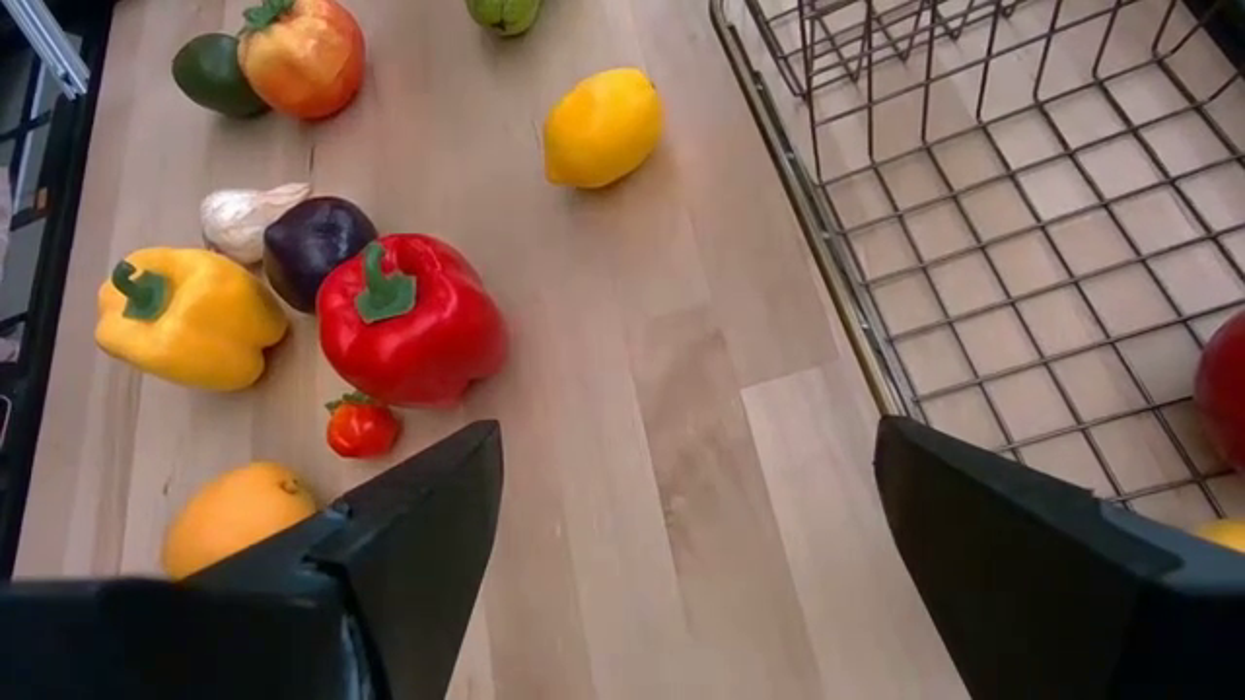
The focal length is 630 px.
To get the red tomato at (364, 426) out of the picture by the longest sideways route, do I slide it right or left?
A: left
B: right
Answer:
B
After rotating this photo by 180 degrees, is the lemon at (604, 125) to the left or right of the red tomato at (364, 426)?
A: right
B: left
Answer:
B
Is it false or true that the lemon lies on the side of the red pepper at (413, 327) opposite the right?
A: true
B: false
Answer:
B
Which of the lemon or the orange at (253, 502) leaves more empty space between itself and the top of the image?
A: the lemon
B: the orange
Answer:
B
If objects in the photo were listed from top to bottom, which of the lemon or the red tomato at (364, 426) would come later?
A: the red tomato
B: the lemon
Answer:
A
